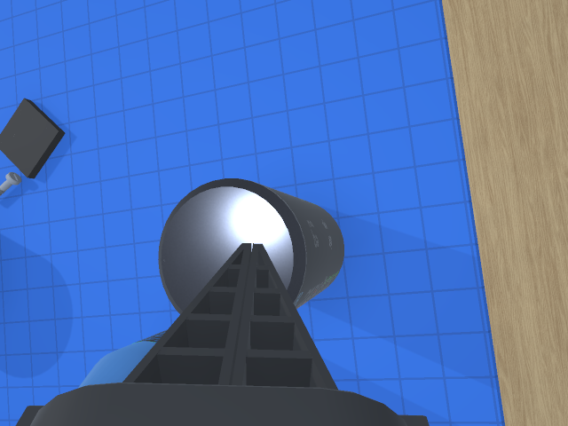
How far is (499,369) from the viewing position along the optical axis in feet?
3.257

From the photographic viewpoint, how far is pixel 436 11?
26.9 cm

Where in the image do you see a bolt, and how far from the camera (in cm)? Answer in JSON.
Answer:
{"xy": [10, 182], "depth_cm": 34.5}

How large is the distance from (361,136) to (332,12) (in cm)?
9.0

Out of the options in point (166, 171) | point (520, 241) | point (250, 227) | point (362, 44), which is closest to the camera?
point (250, 227)

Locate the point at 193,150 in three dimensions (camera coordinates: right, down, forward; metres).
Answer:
(-0.067, -0.047, 0.311)

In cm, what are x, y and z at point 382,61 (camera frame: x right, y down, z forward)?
(6.6, -10.1, 27.6)

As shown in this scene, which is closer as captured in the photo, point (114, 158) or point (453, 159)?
point (453, 159)

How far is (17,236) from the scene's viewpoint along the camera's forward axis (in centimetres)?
35.3

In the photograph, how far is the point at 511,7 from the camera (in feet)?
3.370

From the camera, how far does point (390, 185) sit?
0.271m

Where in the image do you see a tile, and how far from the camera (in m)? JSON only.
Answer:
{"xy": [29, 138], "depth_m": 0.345}

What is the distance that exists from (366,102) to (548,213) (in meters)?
0.909

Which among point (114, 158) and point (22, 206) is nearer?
point (114, 158)

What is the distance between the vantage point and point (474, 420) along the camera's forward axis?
0.820 feet

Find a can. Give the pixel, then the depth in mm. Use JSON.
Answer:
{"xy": [250, 220], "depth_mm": 166}

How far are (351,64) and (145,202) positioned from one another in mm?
182

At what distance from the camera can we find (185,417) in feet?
0.235

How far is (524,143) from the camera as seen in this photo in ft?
3.293

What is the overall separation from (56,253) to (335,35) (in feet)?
0.907
